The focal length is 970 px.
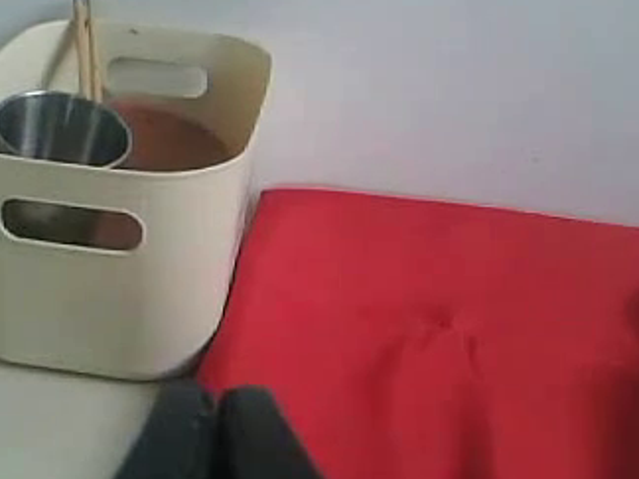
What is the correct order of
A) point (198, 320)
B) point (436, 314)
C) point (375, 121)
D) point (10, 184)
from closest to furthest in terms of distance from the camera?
point (10, 184) < point (198, 320) < point (436, 314) < point (375, 121)

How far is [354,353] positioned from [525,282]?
150 millimetres

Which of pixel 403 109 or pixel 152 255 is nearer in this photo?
pixel 152 255

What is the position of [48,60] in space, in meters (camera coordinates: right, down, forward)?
(-0.193, -0.128, 0.673)

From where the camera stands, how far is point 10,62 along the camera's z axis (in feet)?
2.010

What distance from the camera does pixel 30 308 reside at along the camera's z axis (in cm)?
53.2

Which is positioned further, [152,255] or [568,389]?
[568,389]

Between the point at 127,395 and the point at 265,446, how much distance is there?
0.470 metres

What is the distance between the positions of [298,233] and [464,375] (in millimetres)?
159

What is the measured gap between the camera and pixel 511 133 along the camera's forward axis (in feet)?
2.322

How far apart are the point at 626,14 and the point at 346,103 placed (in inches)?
7.59

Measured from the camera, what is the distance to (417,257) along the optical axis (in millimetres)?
686

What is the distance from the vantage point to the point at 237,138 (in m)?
0.669

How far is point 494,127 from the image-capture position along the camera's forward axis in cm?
70.7

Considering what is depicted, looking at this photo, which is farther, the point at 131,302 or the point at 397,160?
the point at 397,160

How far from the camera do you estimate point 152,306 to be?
529mm

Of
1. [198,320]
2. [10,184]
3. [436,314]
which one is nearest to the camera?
[10,184]

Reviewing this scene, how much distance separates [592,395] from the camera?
59.0cm

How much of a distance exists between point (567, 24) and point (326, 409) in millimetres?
309

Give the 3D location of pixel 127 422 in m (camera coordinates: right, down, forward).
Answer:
(-0.106, 0.101, 0.533)

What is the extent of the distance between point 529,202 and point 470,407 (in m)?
0.222

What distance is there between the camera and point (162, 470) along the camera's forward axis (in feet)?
0.308

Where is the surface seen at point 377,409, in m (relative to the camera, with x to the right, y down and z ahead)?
(0.031, 0.093, 0.548)
